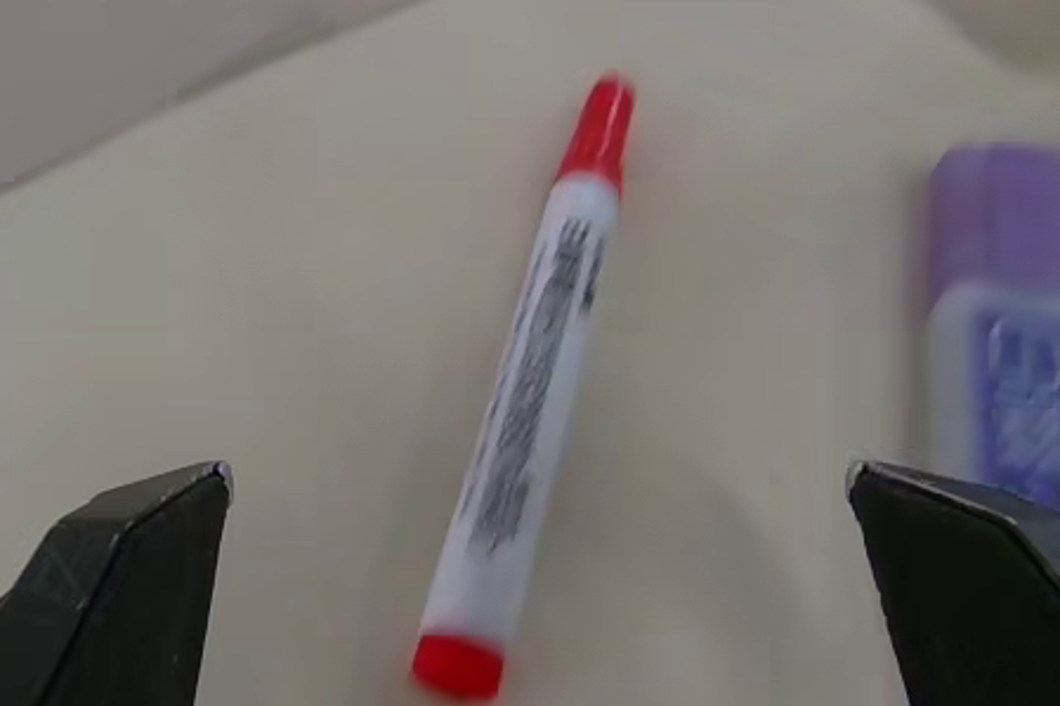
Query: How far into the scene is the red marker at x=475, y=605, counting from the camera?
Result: 14.0 cm
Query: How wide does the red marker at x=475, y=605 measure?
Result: 1.3 cm
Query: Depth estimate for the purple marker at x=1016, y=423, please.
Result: 15.1 cm
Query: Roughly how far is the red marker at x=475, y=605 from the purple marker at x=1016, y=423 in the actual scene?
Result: 9.4 cm
